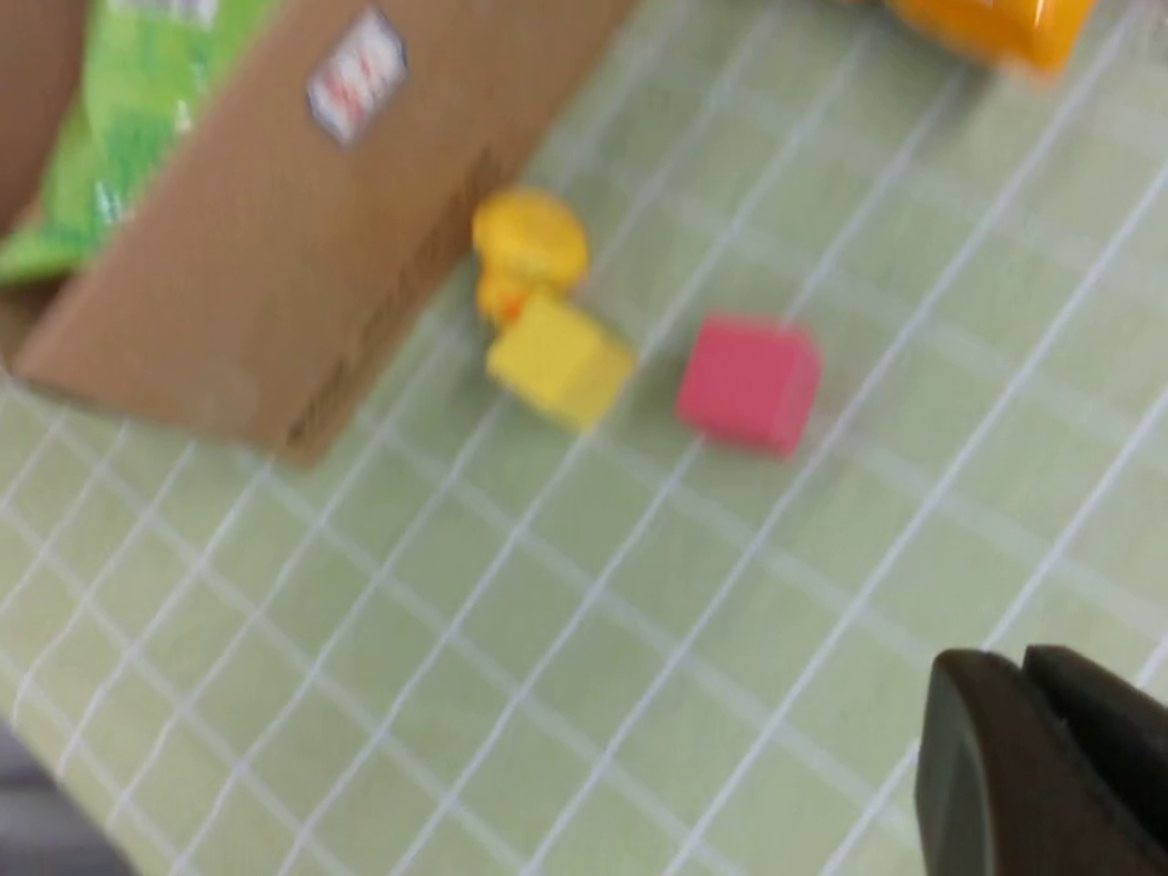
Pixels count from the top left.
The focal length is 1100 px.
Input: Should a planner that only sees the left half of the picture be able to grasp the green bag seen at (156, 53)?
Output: yes
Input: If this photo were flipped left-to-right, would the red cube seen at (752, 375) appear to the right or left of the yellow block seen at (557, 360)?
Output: left
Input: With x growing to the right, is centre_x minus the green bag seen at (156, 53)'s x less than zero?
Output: no
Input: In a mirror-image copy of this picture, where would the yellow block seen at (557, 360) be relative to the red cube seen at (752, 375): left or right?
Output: right
